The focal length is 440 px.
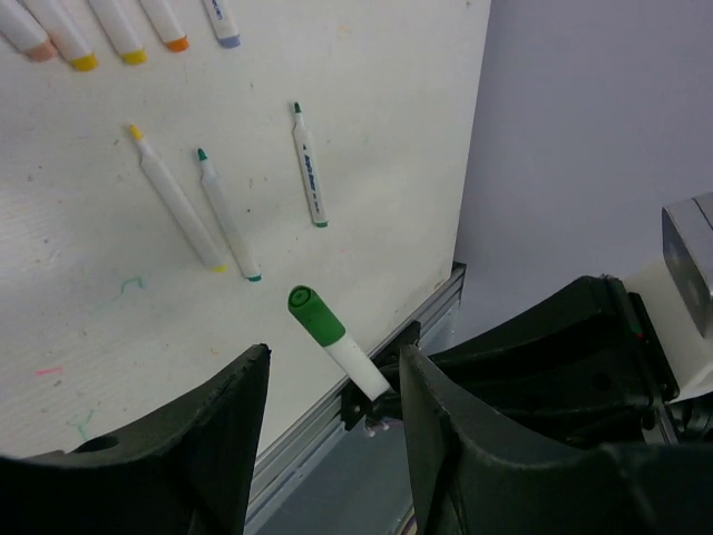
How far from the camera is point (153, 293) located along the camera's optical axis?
271 mm

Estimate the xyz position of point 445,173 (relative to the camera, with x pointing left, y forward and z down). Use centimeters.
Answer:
(-11.8, 62.9, -14.1)

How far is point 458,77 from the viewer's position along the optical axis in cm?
56.9

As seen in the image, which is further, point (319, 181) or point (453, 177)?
point (453, 177)

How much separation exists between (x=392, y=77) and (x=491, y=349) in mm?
324

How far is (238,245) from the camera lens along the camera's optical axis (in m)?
0.318

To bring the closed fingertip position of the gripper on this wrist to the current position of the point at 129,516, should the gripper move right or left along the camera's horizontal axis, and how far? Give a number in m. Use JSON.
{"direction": "left", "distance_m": 0.021}

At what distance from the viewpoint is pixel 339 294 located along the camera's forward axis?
1.542ft

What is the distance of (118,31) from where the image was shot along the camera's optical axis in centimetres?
20.6

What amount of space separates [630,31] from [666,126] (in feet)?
0.438

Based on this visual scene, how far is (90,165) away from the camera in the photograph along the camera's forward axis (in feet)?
0.715

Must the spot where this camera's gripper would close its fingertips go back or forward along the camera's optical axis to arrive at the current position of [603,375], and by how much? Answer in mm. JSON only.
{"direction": "forward", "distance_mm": 29}

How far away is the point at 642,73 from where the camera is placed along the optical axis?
570 mm

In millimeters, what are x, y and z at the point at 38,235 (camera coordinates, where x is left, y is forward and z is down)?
(157, 207, -17)

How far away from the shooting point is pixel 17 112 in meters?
0.187

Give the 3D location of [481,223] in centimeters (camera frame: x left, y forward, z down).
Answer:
(-20.9, 76.9, -8.4)

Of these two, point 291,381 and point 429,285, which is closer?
point 291,381

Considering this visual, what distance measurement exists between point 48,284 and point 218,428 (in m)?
0.188

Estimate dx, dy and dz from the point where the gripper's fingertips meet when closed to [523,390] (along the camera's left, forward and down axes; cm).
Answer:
(-8.1, 4.9, 3.0)

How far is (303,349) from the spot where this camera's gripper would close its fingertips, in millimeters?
302

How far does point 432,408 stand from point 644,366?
135 mm

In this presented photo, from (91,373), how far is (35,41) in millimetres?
172

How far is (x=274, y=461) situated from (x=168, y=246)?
278 mm

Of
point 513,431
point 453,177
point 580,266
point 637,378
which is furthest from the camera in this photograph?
point 580,266

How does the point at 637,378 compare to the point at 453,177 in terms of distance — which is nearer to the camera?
the point at 637,378

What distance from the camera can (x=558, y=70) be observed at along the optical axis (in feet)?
2.030

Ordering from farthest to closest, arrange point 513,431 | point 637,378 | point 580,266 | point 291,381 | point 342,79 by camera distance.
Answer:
point 580,266 → point 291,381 → point 342,79 → point 637,378 → point 513,431
